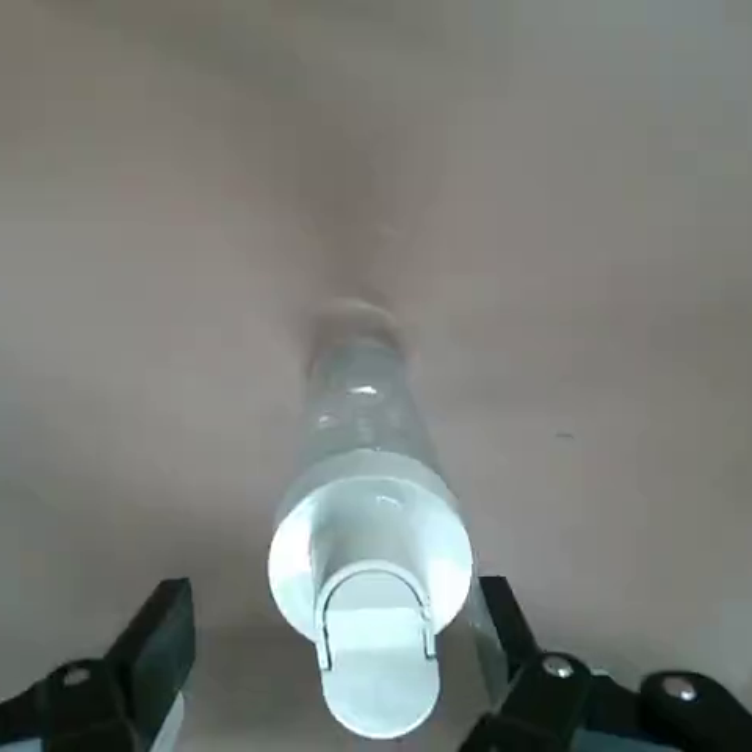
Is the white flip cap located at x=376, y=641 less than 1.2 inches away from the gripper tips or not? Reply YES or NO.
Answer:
YES
